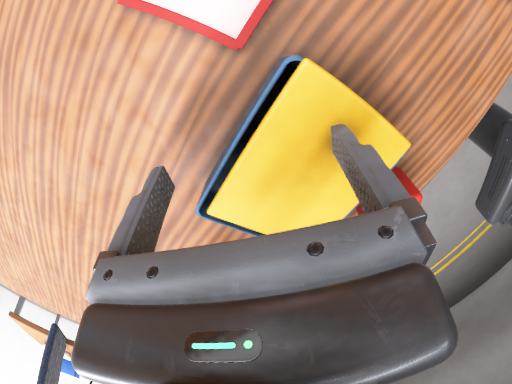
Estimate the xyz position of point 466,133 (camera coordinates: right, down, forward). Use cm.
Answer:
(23.5, -6.5, 19.0)

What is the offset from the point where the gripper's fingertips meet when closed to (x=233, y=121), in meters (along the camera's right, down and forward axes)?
(-0.011, -0.032, 0.025)

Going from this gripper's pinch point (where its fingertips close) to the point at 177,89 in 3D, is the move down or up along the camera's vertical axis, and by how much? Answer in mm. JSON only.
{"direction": "up", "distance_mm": 52}

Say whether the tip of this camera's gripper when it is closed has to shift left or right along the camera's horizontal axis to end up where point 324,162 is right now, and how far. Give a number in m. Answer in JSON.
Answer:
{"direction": "right", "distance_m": 0.052}

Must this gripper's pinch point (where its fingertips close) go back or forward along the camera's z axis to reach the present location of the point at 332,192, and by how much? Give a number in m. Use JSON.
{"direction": "forward", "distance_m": 0.022}

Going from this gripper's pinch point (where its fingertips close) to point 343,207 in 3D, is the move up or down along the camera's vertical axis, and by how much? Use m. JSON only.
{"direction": "down", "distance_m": 0.035}

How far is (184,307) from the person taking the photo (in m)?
0.057

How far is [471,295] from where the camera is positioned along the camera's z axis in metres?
3.724

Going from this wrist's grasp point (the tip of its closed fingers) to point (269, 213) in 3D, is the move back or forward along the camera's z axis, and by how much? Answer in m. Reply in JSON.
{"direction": "forward", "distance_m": 0.031}

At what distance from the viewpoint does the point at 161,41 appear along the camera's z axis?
13.4cm

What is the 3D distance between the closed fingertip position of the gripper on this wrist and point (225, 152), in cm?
2.0

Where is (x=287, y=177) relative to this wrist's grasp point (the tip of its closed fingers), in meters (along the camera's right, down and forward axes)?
(0.027, 0.012, 0.010)

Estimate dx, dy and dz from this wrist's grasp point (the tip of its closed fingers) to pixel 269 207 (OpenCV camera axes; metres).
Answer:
(0.016, 0.034, 0.027)

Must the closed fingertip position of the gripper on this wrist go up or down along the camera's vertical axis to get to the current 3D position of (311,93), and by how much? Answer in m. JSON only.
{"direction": "up", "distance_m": 0.033}

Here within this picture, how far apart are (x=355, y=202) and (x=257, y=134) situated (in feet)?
0.327

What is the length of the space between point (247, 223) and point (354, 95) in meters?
0.122

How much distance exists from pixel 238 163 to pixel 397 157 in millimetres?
117

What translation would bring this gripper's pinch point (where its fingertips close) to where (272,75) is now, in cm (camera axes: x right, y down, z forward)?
(1.6, -4.7, -2.1)

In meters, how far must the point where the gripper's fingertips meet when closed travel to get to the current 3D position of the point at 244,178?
0.016

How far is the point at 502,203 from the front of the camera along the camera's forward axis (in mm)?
339
